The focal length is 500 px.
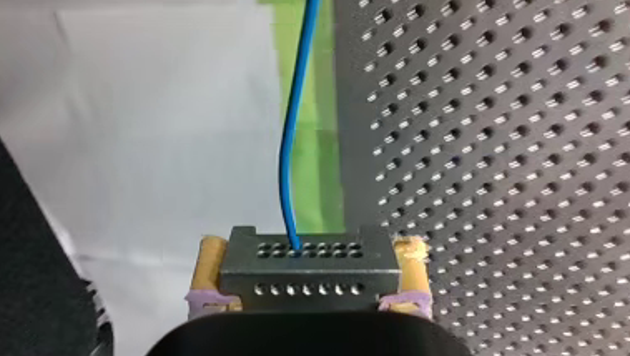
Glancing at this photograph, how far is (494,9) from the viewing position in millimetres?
294

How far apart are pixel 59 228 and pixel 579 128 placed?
19.80 inches

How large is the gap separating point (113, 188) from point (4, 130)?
121 millimetres

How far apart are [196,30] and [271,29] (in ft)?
0.193

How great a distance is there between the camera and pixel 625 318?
14.17 inches

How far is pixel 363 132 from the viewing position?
0.353m

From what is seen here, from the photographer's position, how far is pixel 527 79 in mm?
306

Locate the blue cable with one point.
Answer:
[288,145]

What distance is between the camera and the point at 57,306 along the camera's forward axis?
0.547m

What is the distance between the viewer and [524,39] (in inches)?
11.74

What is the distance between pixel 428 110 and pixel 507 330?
19.0 centimetres

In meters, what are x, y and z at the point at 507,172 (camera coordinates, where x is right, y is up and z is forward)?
(0.128, 0.004, 0.336)

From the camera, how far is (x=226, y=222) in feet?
1.439

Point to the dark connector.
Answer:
(308, 275)

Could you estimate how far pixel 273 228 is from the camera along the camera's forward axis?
0.422 metres

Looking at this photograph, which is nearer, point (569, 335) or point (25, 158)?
point (569, 335)

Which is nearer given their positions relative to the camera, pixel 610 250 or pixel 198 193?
pixel 610 250

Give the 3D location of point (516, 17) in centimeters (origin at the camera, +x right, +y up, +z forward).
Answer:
(11.6, 9.2, 29.3)

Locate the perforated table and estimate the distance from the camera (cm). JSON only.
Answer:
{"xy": [489, 137], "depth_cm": 32.9}

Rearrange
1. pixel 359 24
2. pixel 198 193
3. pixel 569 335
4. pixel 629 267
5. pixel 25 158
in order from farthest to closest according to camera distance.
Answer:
pixel 25 158 > pixel 198 193 > pixel 569 335 > pixel 629 267 > pixel 359 24
